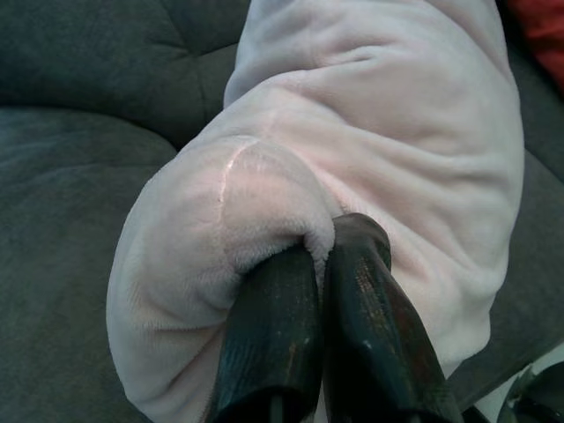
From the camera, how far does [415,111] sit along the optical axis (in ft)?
0.422

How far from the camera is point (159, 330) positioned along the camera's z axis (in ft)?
0.274

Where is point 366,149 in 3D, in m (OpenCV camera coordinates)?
(0.028, -0.020, 0.122)

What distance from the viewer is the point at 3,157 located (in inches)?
16.52

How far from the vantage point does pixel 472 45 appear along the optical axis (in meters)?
0.161

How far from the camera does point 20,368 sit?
26.3 cm

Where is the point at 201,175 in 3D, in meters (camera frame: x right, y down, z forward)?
(-0.017, -0.006, 0.072)

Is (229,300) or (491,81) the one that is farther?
(491,81)

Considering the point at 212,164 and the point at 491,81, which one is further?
the point at 491,81

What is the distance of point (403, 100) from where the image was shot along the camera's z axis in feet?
0.420

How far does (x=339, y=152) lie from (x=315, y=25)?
0.208ft

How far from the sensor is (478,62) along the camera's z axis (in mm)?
157

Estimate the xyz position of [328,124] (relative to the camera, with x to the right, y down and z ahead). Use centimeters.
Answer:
(1.5, -2.9, 12.4)

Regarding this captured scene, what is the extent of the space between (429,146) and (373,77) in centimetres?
3.3

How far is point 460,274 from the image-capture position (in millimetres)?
124

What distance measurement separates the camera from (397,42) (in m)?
0.133

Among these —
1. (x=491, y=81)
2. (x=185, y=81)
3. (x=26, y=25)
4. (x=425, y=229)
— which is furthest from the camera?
(x=185, y=81)

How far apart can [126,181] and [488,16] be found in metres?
0.385

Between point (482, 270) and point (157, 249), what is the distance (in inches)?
4.68

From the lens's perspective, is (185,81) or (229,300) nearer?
(229,300)

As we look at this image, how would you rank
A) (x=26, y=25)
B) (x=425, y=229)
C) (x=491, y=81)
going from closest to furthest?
(x=425, y=229) → (x=491, y=81) → (x=26, y=25)

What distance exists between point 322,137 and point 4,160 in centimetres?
44.9
